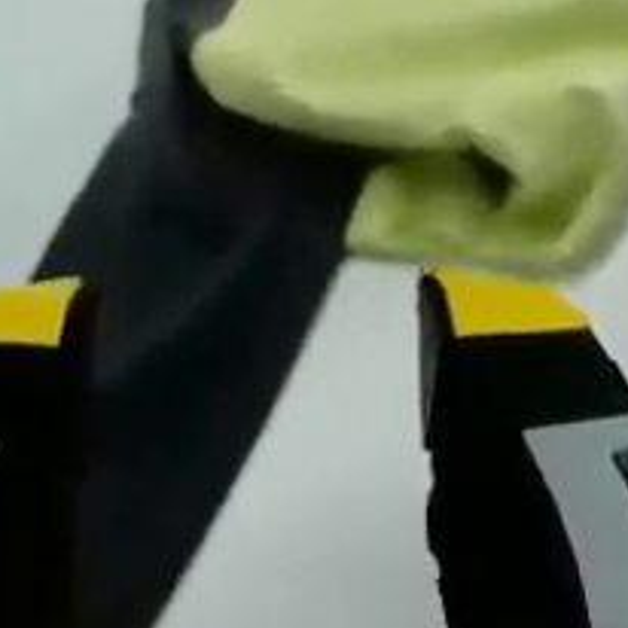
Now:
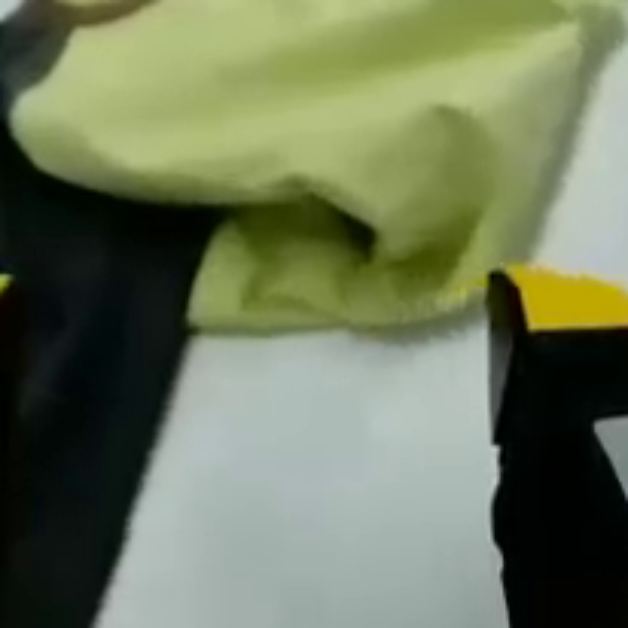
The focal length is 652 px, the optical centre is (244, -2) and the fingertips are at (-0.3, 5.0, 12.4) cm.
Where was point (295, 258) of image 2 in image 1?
[438, 201]
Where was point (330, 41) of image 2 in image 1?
[485, 22]
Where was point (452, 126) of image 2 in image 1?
[586, 105]
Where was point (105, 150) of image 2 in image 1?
[281, 92]
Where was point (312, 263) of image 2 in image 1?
[452, 206]
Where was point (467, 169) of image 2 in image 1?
[591, 145]
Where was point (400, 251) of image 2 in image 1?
[527, 205]
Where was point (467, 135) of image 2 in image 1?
[597, 115]
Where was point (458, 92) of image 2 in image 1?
[594, 78]
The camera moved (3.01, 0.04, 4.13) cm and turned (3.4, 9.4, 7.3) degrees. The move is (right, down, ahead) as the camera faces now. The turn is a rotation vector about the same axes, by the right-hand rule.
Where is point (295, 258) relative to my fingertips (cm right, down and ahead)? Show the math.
Match in image 1: (438, 201)
Lens distortion: too large to triangulate
Estimated depth: about 19.9 cm
Right of the camera: about 1.7 cm
Down from the camera: about 8.4 cm
From the fingertips = (right, down, depth) - fingertips = (1.7, 8.4, 19.9) - (-0.3, 5.0, 12.4) = (2.0, 3.4, 7.5) cm
Between the fingers? no
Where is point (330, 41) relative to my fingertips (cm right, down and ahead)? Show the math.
Match in image 1: (485, 22)
Lens distortion: too large to triangulate
Estimated depth: about 23.5 cm
Right of the camera = (x - centre x) * depth / focal length = (330 - 244) * 23.5 / 652 = 3.1 cm
Down from the camera = (y - centre y) * depth / focal length = (41 - (-2)) * 23.5 / 652 = 1.5 cm
From the fingertips = (right, down, depth) - fingertips = (3.1, 1.5, 23.5) - (-0.3, 5.0, 12.4) = (3.4, -3.5, 11.1) cm
Between the fingers? no
